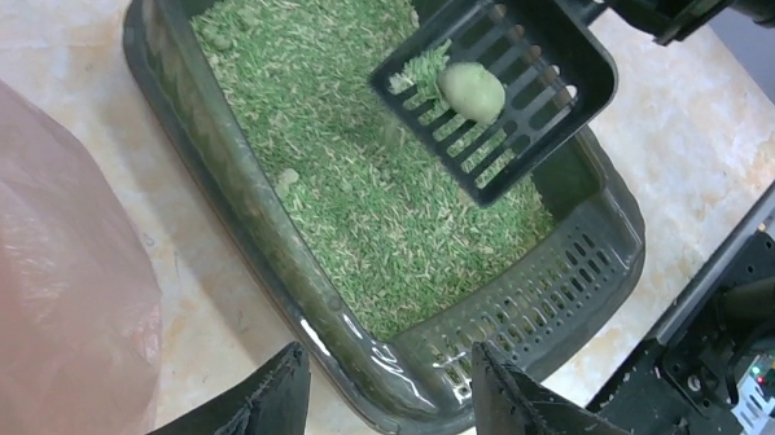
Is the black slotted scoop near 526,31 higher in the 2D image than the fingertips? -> yes
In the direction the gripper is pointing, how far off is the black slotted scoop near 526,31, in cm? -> 21.5 cm
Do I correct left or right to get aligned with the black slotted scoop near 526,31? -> right
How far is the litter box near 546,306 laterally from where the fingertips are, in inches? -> right 4.0 in
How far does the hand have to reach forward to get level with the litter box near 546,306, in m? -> 0.127 m
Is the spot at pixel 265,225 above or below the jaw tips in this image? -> above
